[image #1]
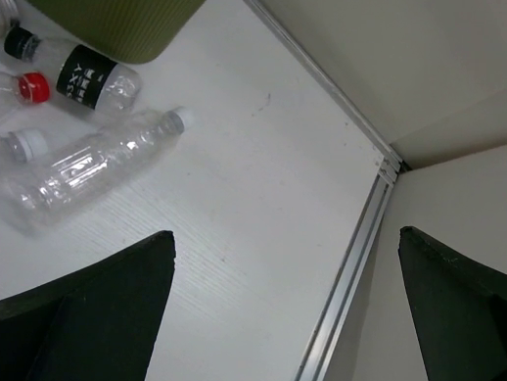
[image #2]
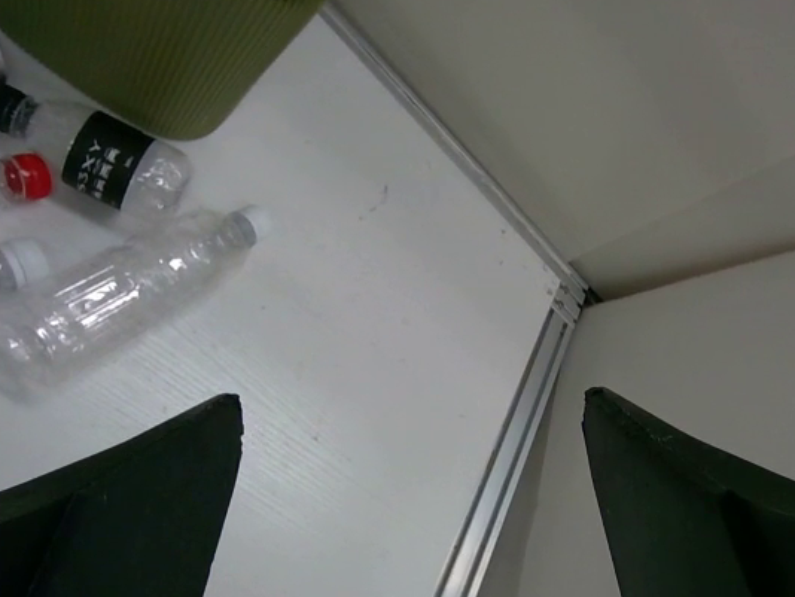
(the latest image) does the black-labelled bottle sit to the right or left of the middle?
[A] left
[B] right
[A]

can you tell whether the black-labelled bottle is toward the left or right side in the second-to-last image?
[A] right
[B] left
[B]

